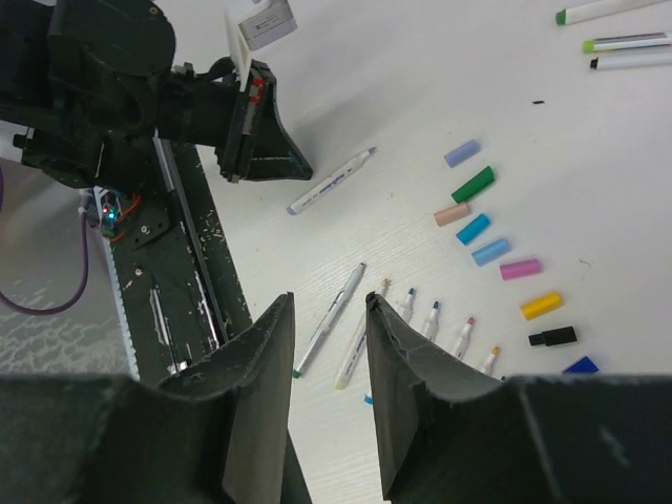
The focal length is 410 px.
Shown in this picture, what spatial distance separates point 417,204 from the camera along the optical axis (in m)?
0.393

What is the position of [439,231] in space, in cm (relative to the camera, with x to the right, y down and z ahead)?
(9.6, -2.0, 38.0)

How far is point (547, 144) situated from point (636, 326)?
16.5 centimetres

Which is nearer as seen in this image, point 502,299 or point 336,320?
point 502,299

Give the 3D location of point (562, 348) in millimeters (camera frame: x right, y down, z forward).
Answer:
(181, 76, 326)

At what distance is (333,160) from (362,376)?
22.3 cm

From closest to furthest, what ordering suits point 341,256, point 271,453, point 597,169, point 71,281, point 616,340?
1. point 271,453
2. point 616,340
3. point 597,169
4. point 341,256
5. point 71,281

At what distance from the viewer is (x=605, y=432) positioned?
32 millimetres

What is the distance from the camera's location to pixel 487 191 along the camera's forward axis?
371 mm

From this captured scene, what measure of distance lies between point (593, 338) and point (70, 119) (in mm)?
435

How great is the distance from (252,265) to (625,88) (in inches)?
15.16

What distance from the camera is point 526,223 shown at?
353mm

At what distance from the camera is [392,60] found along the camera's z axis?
434 mm

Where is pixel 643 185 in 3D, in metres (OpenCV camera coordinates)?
(0.247, -0.055, 0.326)

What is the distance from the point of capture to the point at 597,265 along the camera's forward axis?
32.7 cm

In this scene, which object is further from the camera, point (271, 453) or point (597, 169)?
point (597, 169)

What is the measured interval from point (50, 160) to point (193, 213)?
0.156 metres

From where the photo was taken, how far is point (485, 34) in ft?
1.311

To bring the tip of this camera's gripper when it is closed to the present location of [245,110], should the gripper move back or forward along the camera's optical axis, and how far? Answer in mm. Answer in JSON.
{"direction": "forward", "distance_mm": 186}

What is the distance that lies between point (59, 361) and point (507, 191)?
57.4cm

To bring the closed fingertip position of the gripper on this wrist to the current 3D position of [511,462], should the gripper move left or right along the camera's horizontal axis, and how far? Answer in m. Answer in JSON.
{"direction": "right", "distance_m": 0.018}

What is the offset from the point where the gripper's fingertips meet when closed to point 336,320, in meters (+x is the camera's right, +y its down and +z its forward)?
(0.002, 0.049, 0.253)

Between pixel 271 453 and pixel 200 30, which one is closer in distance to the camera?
pixel 271 453

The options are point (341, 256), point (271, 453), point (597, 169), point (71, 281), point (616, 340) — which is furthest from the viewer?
point (71, 281)

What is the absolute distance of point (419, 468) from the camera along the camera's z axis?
0.067 meters

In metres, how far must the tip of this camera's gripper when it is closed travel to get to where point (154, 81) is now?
0.210

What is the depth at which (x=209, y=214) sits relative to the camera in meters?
0.498
